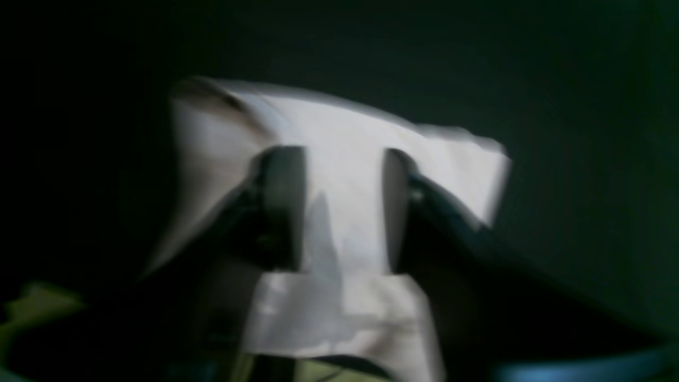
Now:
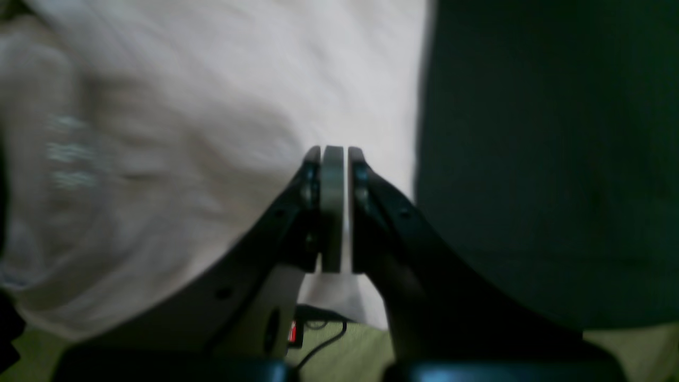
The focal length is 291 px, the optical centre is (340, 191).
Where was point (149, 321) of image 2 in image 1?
on the gripper
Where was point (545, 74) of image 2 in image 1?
[566, 216]
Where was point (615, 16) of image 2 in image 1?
[626, 183]
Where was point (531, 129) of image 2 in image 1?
[549, 255]
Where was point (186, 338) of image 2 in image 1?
on the gripper
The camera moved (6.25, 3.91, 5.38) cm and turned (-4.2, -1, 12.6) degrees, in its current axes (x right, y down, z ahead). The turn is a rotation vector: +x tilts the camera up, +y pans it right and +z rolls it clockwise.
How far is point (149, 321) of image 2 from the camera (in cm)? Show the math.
In image 1: it moves with the camera, so can't triangulate
Depth ≈ 4.9 cm
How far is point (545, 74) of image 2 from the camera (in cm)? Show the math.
In image 1: (566, 216)
Lens distortion: small
Without the rotation = (566, 216) rotated by (4.2, 1, -12.6) degrees = (573, 144)
Disparity in y = 144 − 74 = 70 px
Pixels from centre = 144 − 191 = -47 px
Depth = (focal length × move down − pixels from centre × move ahead) ÷ disparity = (291 × 3.91 − (-47) × 5.38) ÷ 70 = (1137.81 − (-252.86)) ÷ 70 = 1390.67 ÷ 70 = 19.9 cm
